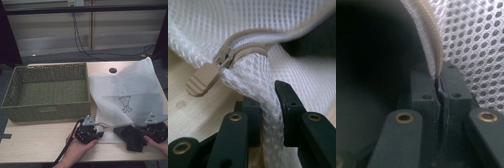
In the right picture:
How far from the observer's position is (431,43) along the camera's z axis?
100mm

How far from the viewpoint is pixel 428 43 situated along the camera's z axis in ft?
0.33

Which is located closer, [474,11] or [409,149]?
[409,149]

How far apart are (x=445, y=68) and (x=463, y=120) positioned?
0.119 ft

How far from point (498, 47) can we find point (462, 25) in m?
0.03

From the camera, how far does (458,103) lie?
0.08 m

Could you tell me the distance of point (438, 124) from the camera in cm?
8.6

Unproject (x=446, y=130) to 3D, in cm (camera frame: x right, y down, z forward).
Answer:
(0.9, 1.7, 8.5)

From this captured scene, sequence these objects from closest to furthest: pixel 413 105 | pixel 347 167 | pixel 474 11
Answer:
pixel 347 167, pixel 413 105, pixel 474 11

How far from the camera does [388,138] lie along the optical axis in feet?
0.21

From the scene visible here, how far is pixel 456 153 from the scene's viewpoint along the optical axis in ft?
0.28

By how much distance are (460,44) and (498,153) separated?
0.10 m

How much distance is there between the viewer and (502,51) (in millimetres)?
135

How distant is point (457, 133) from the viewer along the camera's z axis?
0.278 ft

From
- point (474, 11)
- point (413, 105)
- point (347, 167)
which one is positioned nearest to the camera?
point (347, 167)

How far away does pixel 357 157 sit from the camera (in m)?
0.06

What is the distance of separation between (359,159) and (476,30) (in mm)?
108

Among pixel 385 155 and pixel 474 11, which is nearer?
pixel 385 155

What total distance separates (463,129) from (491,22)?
0.08 metres

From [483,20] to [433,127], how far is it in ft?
0.27

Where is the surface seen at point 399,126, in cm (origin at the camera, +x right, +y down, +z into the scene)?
(-0.6, 1.2, 7.0)

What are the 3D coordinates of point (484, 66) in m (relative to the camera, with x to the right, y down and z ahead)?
(0.039, -0.011, 0.140)
